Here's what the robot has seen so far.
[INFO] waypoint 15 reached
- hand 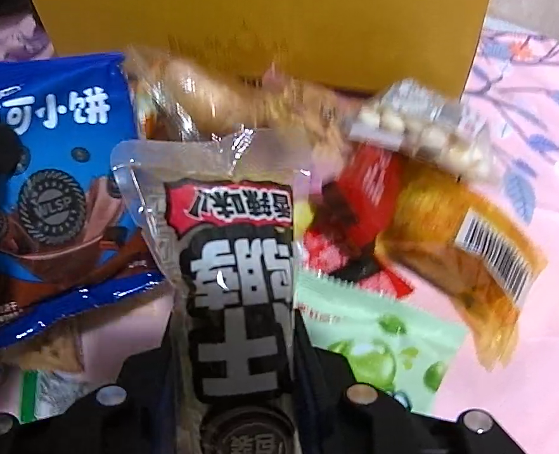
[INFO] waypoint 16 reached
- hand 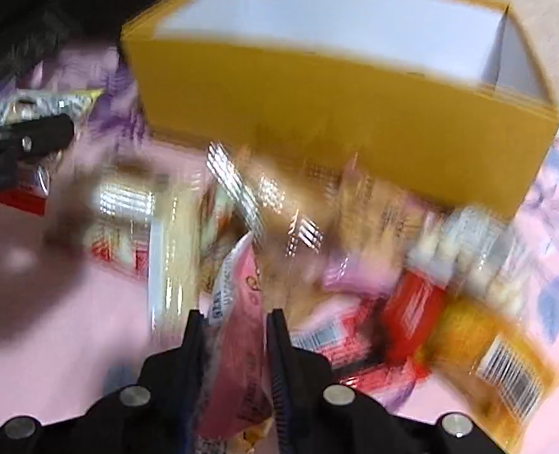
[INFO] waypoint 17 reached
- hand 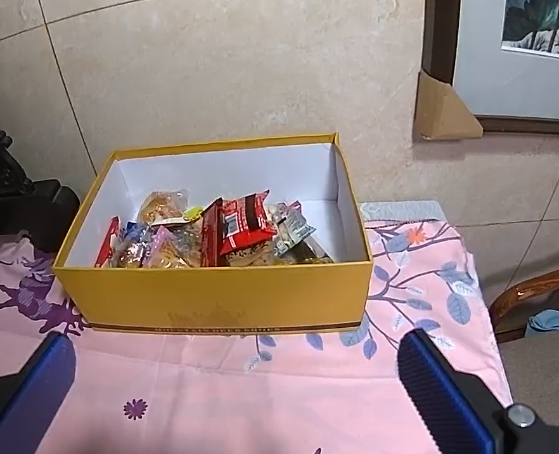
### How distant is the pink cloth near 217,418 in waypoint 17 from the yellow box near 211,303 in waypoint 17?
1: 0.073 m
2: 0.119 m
2

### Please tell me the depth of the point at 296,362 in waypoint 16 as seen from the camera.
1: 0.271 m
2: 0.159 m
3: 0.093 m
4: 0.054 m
3

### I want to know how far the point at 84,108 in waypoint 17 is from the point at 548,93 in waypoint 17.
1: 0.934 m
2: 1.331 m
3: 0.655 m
3

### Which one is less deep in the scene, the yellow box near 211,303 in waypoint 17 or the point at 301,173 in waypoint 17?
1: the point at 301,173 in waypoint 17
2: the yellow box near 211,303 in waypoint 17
2

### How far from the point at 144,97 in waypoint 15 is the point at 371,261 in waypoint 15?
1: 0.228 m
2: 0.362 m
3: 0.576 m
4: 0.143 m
4

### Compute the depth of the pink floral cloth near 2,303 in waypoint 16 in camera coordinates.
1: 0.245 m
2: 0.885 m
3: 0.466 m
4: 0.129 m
1

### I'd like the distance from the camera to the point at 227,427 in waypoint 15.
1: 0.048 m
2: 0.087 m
2

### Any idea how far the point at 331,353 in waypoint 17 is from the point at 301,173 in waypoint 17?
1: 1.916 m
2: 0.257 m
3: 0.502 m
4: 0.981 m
2

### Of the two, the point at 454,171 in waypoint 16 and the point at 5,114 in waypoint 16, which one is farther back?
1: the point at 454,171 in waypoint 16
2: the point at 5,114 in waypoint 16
1

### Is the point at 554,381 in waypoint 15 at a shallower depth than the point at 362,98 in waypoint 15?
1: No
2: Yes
2

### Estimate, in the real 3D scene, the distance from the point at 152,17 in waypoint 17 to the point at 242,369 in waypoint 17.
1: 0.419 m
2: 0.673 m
1

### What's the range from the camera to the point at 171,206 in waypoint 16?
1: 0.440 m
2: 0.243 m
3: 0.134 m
2

